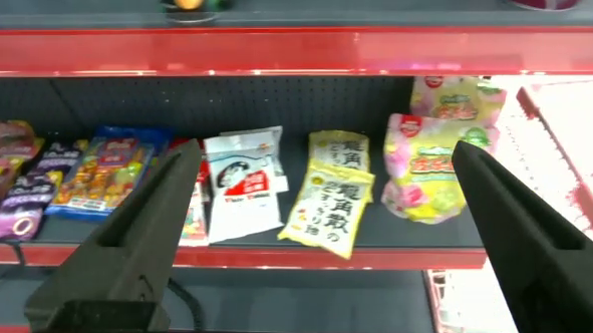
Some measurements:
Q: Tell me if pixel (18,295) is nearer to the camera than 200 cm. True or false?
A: true
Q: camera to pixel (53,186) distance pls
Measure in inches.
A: Around 27.7 in.
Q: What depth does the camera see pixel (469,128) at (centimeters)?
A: The camera is 52.6 cm from pixel (469,128).
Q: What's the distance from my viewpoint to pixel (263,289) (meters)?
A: Around 0.949 m.
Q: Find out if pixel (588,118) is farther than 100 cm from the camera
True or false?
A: false
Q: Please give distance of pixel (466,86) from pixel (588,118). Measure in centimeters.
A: ~18.9 cm
